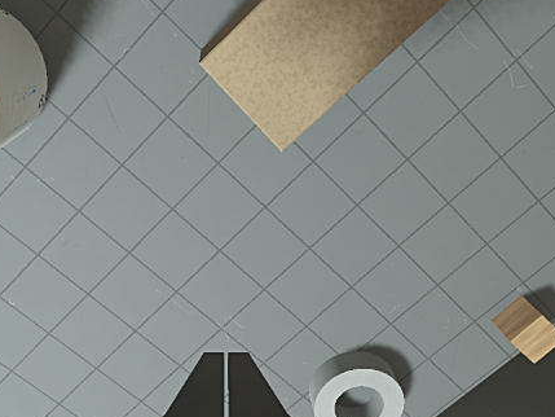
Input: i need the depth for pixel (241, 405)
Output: Approximately 0.136m.
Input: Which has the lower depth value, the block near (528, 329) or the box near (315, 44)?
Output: The box sits closer.
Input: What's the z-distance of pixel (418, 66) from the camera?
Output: Close to 0.318m.
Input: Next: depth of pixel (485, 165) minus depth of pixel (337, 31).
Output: 0.106m farther.
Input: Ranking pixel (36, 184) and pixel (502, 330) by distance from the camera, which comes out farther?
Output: Pixel (502, 330).
